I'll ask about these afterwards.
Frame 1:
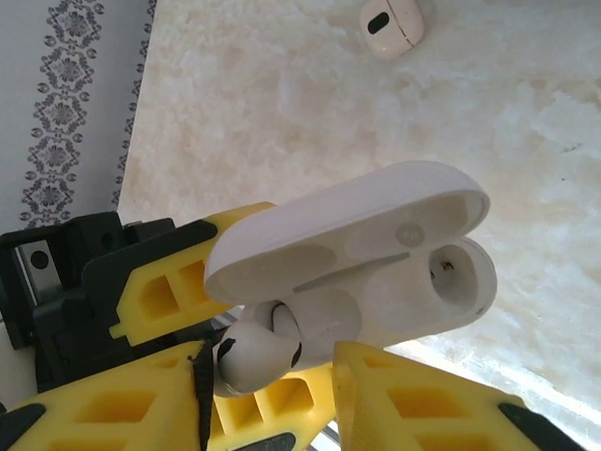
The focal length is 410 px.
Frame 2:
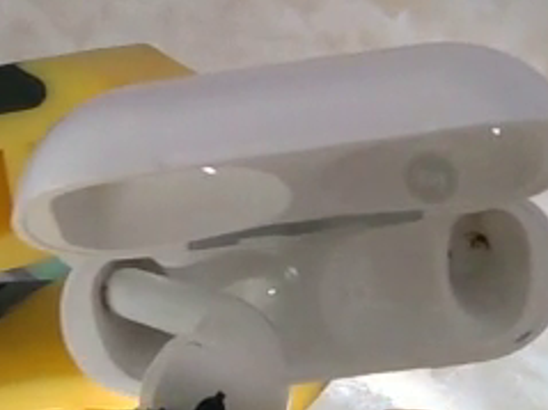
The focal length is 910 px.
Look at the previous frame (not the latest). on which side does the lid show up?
Right
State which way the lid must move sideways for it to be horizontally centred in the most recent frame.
Left
